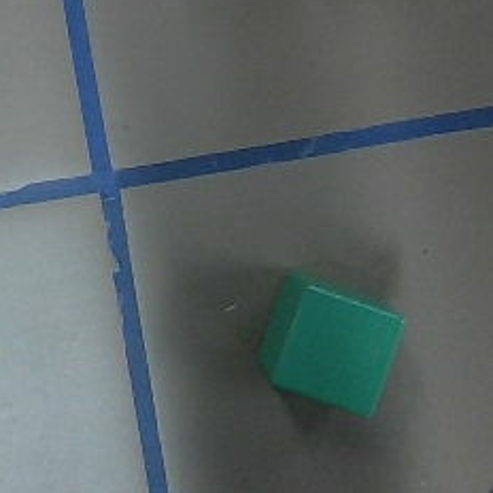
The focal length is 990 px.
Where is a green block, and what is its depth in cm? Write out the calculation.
Pixel: (332, 345)
Opposite edges: (270, 324), (391, 365)
Size in pixels = √((391 - 270)² + (365 - 324)²) = 128 px
Actual size ≈ 5.8 cm
Depth = focal length · actual size / size in pixels = 990 · 5.8 / 128 = 44.9 cm
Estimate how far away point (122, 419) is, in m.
0.503
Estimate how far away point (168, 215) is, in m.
0.497
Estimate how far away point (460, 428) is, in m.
0.501
